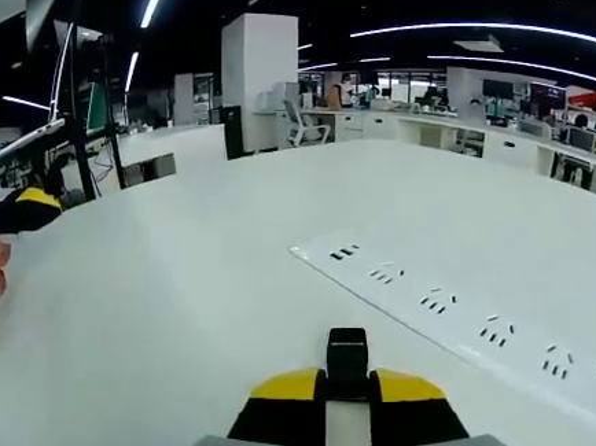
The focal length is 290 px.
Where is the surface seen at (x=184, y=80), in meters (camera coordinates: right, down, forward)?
(-2.421, -2.921, 5.144)

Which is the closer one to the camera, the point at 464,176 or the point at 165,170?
the point at 464,176

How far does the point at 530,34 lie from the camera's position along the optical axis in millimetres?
2802

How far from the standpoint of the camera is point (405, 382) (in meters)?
0.088

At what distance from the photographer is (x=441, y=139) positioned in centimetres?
273.6

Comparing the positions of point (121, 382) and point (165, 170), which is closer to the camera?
point (121, 382)

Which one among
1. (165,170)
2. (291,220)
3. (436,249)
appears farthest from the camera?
(165,170)

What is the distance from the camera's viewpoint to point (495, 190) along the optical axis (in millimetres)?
359

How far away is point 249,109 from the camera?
178.05 inches

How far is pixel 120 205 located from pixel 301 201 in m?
0.306

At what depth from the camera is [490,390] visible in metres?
0.093

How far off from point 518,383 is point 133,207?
0.465 m

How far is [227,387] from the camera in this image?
0.382ft

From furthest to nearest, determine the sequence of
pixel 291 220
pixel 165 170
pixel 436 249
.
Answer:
pixel 165 170
pixel 291 220
pixel 436 249

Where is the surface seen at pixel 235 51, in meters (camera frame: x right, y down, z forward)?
(-1.202, -2.983, 4.369)

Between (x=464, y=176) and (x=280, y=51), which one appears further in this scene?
(x=280, y=51)

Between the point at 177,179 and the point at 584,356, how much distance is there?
590 millimetres

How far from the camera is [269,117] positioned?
462.3 cm

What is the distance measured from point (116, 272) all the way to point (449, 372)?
261 millimetres

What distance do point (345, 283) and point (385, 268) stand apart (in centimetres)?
3.4

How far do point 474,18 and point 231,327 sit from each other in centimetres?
510.0

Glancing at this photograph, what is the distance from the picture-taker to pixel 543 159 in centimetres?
145.9

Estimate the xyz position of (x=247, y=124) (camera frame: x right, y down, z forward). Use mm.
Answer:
(-868, -1634, 4598)
